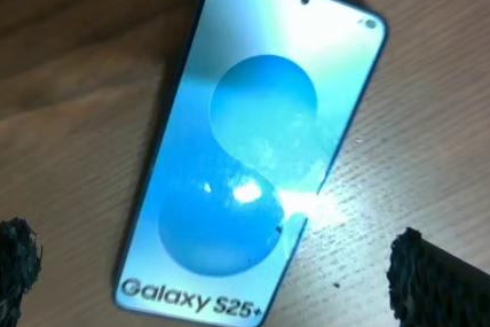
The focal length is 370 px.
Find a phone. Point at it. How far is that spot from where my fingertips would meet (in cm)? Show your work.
Where the fingertips would meet: pixel (208, 256), depth ≈ 9.5 cm
Phone: pixel (286, 43), depth ≈ 14.5 cm
Ahead = object depth − fingertip depth = 14.5 − 9.5 = 5.0 cm
Right of the fingertips ≈ 3.0 cm
Down from the fingertips ≈ -6.5 cm
Distance = √(ahead² + right² + down²) = √(5.0² + 3.0² + (-6.5)²) = 8.7 cm
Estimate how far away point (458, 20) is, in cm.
15.9
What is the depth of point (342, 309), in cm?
19.7
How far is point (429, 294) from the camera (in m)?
0.08
